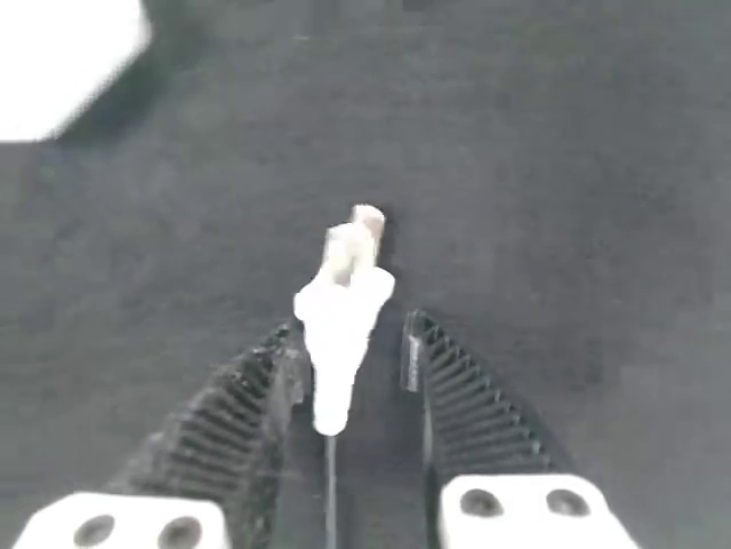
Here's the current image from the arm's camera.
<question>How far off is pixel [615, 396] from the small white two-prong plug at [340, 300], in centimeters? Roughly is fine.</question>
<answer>Approximately 9 centimeters.</answer>
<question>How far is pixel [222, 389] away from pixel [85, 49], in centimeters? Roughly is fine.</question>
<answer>6 centimeters or so.</answer>
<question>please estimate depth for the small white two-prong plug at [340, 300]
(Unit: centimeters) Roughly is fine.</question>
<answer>Around 11 centimeters.</answer>
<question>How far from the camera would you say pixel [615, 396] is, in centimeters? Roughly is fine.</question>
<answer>14 centimeters from the camera.</answer>
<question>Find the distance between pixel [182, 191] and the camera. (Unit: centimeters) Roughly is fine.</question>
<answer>Approximately 10 centimeters.</answer>
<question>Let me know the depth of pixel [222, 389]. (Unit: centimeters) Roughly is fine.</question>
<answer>The depth is 10 centimeters.</answer>
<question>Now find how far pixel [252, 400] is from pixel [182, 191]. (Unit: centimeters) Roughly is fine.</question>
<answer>Just about 4 centimeters.</answer>
